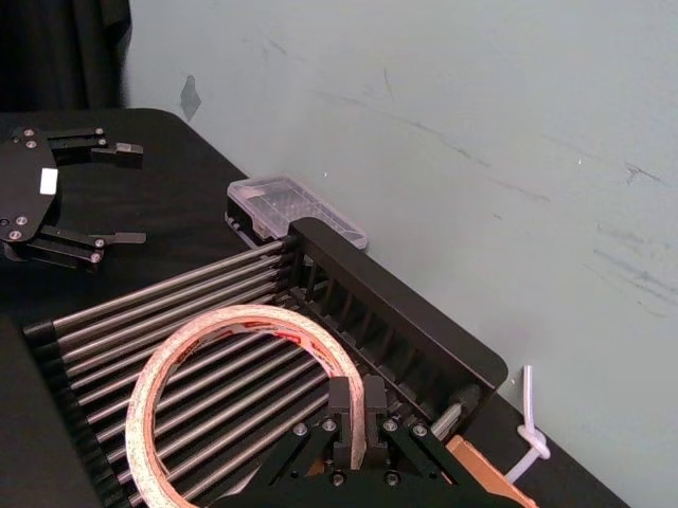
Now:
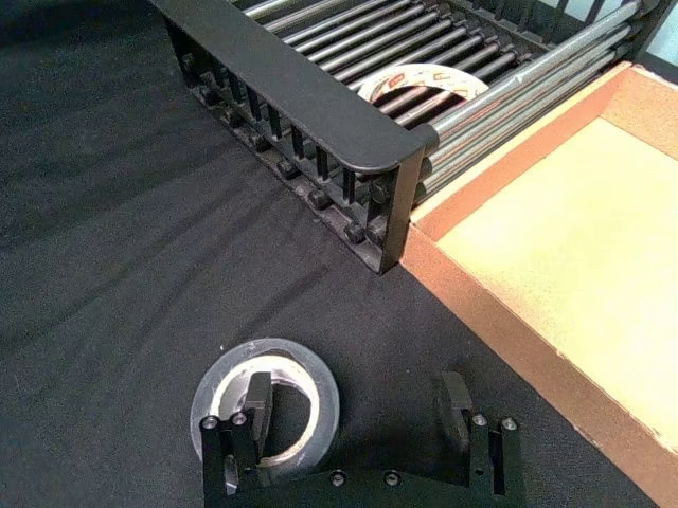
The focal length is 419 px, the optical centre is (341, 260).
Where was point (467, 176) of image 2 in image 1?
out of view
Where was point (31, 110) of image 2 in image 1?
out of view
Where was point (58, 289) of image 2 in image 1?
out of view
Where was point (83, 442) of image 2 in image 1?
out of view
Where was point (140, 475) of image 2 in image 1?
out of view
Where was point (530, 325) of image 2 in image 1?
out of view
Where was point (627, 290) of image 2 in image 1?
out of view
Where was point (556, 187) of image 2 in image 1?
out of view
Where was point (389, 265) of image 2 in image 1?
out of view
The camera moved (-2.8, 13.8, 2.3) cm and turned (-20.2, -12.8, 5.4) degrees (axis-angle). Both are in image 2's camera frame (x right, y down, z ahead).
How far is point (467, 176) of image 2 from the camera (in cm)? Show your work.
Match in image 1: out of view, so can't triangulate
Depth ≈ 21.0 cm
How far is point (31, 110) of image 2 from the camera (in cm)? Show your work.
Match in image 1: out of view, so can't triangulate
Depth ≈ 30.9 cm
